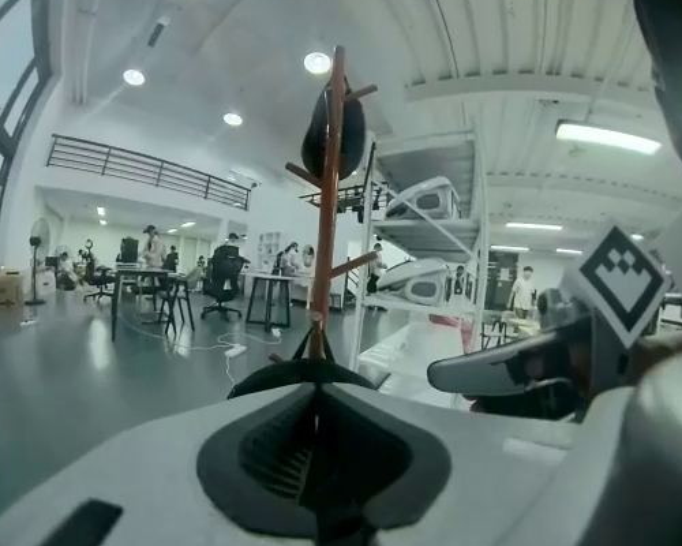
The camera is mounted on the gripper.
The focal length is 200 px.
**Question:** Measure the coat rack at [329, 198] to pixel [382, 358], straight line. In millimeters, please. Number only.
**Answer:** 1108

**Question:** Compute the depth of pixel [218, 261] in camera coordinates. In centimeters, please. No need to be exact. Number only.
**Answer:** 263

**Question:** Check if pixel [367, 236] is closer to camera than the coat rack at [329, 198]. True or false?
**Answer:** false

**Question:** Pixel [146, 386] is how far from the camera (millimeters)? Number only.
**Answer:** 912

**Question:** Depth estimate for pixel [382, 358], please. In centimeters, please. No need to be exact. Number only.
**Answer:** 121

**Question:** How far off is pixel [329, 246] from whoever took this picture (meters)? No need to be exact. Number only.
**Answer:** 0.38

